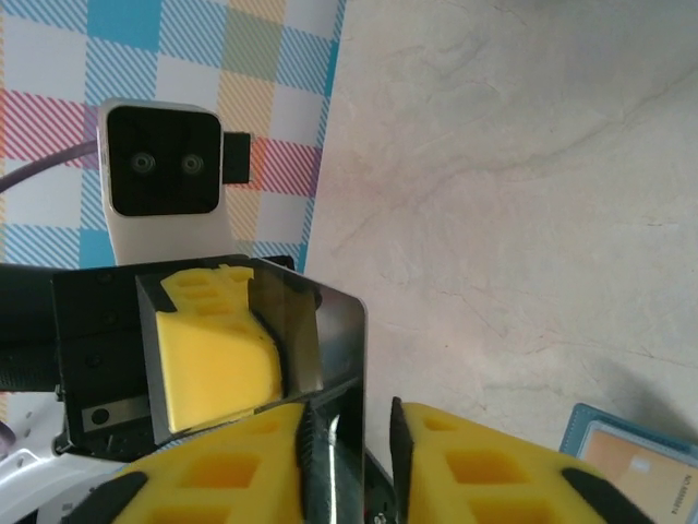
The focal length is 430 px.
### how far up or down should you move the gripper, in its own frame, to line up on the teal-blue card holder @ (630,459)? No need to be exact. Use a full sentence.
For the arm to point straight at the teal-blue card holder @ (630,459), its up/down shift in gripper coordinates is 14 cm down.

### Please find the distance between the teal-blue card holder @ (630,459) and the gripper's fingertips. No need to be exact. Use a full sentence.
The teal-blue card holder @ (630,459) lies roughly 24 cm from the fingertips.

